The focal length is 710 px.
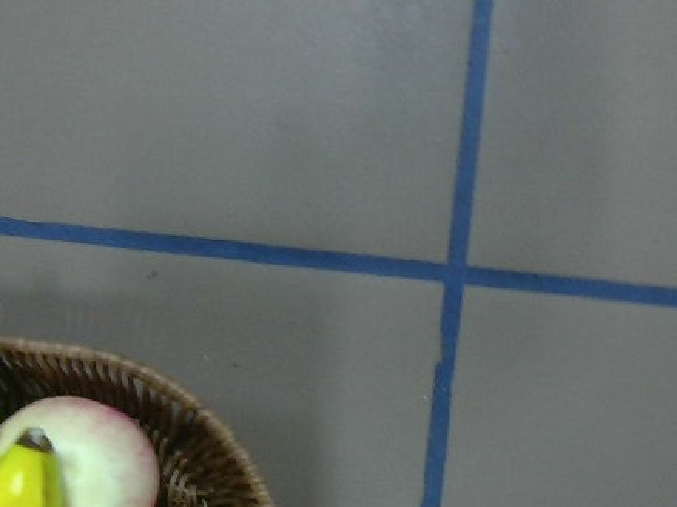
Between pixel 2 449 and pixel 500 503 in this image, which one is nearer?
pixel 2 449

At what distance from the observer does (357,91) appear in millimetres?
380

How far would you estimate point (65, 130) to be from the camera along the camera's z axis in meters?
0.39

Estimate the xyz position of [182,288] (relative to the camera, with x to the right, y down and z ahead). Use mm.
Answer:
(-83, 19, 377)

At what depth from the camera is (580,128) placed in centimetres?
36.9

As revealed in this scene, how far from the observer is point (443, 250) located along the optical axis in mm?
370

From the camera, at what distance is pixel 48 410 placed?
31.6cm

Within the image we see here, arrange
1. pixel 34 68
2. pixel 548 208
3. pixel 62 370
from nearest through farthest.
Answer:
pixel 62 370 < pixel 548 208 < pixel 34 68

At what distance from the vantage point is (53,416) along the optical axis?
31.2 cm

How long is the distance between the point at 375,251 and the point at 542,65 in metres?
0.13

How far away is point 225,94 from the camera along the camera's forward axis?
38.5cm

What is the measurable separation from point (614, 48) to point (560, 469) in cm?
21.7

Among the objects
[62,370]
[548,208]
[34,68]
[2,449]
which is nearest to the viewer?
[2,449]

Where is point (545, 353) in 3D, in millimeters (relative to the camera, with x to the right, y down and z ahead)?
(105, 51, 362)

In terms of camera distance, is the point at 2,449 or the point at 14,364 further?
the point at 14,364

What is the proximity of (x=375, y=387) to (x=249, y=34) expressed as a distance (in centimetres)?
19.8

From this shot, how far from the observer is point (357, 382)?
1.204 feet

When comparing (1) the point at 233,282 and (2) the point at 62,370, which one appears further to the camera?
(1) the point at 233,282

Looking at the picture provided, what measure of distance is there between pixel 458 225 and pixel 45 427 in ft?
0.72

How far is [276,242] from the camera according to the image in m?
0.38

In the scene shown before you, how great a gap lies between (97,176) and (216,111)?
7.3 centimetres

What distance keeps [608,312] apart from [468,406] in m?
0.09

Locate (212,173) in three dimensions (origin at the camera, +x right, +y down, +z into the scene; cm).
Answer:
(-6.7, -4.2, 38.2)
